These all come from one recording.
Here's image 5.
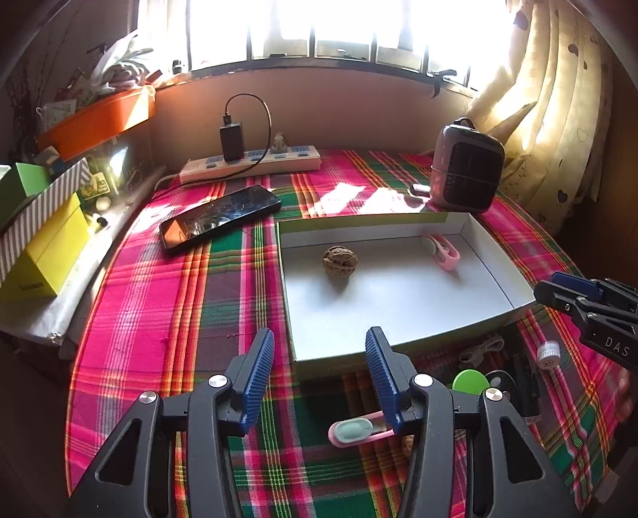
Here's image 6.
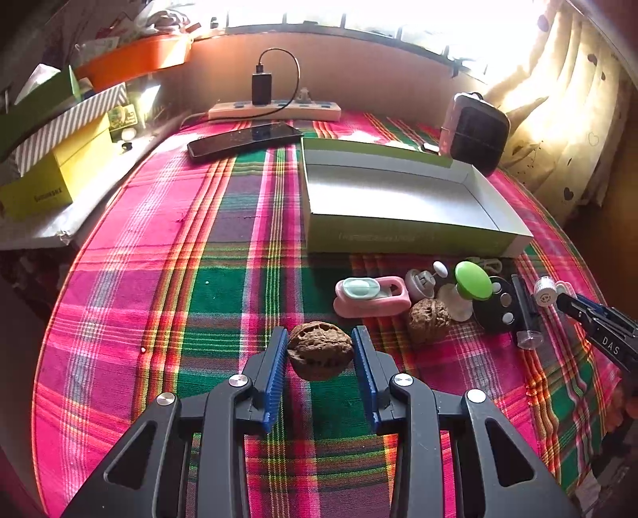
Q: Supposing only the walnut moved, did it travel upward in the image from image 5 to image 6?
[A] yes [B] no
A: B
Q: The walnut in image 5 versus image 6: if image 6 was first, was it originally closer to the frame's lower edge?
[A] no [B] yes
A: B
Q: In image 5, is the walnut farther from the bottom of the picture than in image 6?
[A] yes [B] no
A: A
